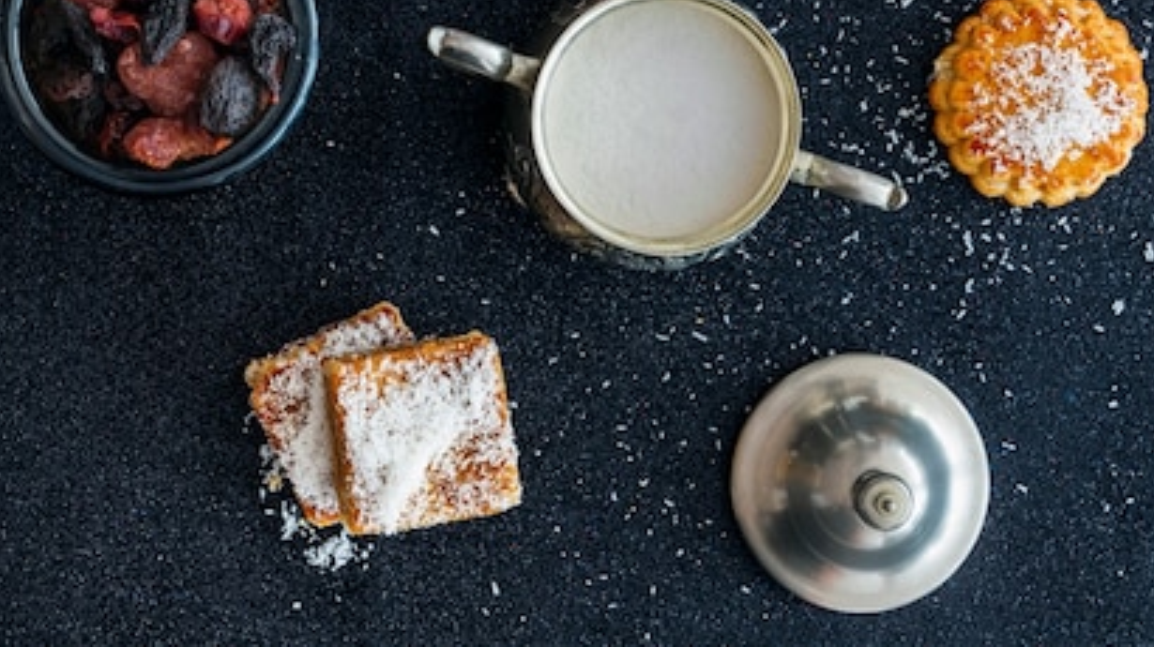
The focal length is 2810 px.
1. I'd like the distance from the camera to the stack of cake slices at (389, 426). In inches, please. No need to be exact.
The stack of cake slices at (389, 426) has a depth from the camera of 32 inches.
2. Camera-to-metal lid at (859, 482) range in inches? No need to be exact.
By my estimate, the metal lid at (859, 482) is 32 inches from the camera.
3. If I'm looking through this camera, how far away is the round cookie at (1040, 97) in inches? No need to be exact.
The depth of the round cookie at (1040, 97) is 33 inches.
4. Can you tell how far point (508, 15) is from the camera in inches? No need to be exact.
The distance from the camera to point (508, 15) is 33 inches.
